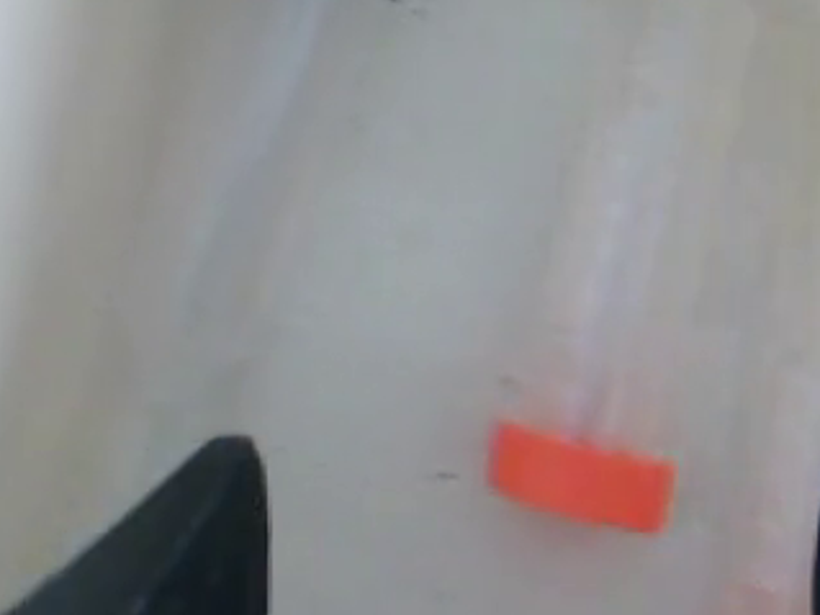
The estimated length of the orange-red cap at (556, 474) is 3.6 centimetres.
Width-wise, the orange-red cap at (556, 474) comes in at 1.4 centimetres.
